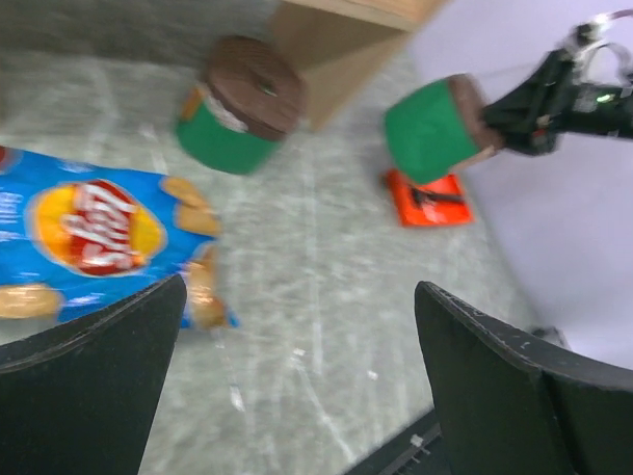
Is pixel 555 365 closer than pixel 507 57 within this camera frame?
Yes

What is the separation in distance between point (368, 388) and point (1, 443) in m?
0.463

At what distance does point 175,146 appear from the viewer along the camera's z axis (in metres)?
0.459

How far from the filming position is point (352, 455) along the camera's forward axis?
0.443m

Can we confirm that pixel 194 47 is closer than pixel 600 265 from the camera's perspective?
Yes

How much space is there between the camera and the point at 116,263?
308 millimetres

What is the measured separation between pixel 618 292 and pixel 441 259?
0.325m

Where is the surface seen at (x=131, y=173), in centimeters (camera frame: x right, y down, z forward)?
(-17.5, -6.1, 38.3)

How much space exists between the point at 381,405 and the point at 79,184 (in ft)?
1.320

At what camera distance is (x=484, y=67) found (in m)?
0.798

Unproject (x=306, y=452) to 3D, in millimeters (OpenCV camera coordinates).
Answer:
(-11, 221, 414)

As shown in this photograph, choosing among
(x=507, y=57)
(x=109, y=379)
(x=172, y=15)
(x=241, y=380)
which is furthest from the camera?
(x=507, y=57)

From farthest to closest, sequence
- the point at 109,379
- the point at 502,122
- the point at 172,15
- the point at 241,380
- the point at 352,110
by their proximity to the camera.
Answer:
the point at 352,110, the point at 172,15, the point at 502,122, the point at 241,380, the point at 109,379

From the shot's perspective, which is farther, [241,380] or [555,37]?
[555,37]

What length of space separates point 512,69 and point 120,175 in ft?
2.366

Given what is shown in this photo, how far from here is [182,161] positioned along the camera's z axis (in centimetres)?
45.8

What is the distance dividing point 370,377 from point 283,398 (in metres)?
0.125

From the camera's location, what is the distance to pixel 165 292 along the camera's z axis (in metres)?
0.131

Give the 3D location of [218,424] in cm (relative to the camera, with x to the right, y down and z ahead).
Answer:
(-9.1, 17.5, 37.7)

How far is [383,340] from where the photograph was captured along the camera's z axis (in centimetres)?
52.8

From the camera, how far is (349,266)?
542 mm

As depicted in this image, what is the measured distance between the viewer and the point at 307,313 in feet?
1.565

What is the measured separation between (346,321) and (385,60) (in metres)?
0.319
